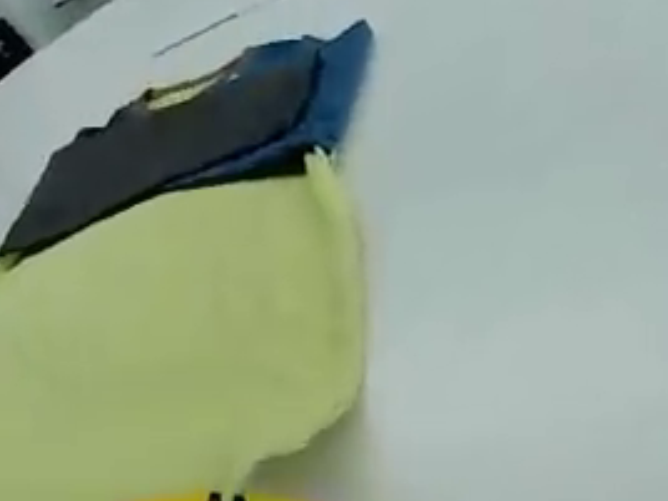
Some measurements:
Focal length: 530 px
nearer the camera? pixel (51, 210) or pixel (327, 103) pixel (327, 103)
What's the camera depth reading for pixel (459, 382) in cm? 18.6
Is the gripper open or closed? It's not possible to tell, because the gripper's fingers can't be clearly seen.
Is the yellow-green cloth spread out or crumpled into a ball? It is spread out mostly flat.
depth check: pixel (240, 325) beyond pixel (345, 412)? Yes.
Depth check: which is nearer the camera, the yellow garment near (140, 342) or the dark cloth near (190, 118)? yellow garment
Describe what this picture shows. A pale yellow-green cloth lies on a white surface with dark grey and blue cloths just beyond it, and a bit of bright yellow with black marks shows at the bottom edge.
